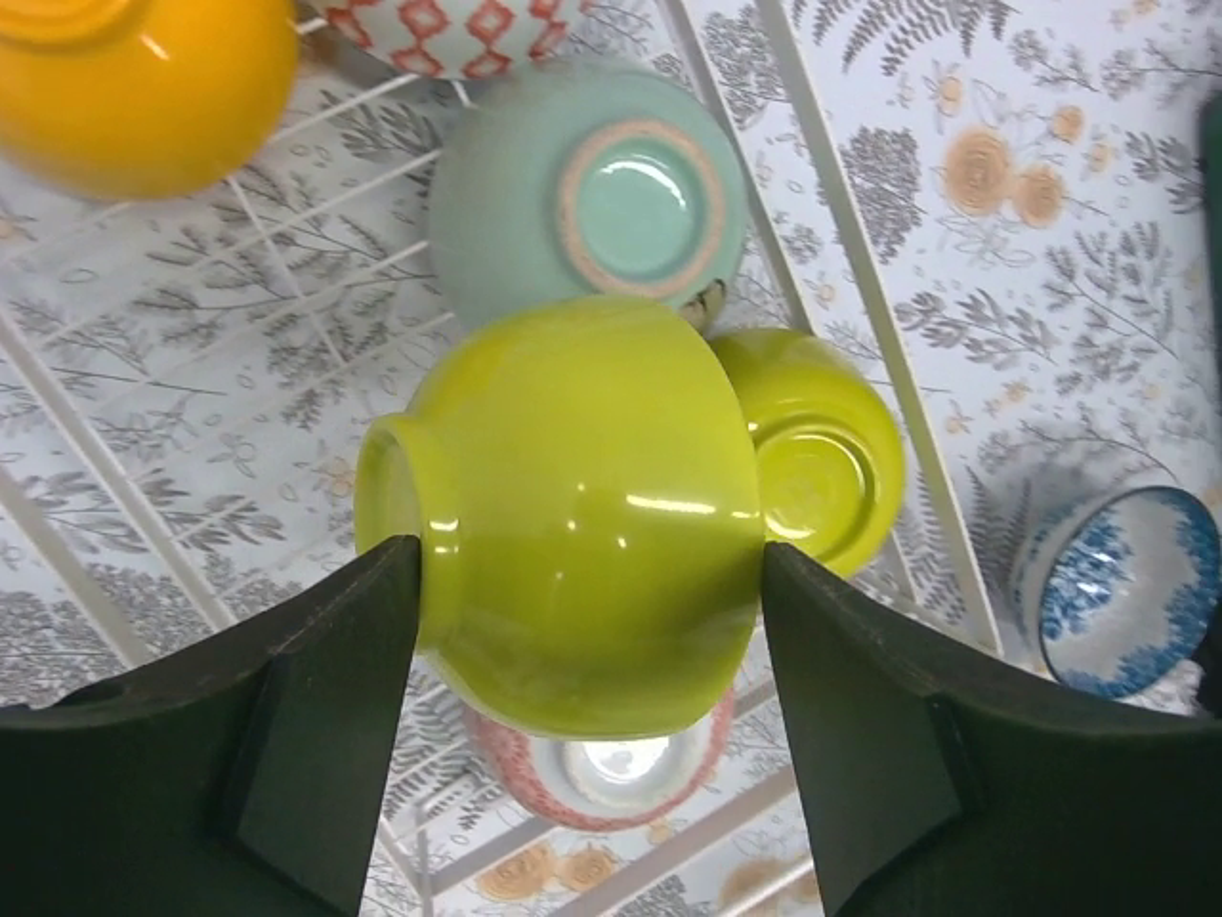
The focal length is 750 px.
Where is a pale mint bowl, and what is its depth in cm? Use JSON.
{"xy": [587, 180], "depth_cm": 22.0}
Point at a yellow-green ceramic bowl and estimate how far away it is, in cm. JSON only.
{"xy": [566, 467], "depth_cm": 13.7}
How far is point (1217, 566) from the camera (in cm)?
39.5
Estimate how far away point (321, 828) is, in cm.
9.7
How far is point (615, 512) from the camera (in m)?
0.136
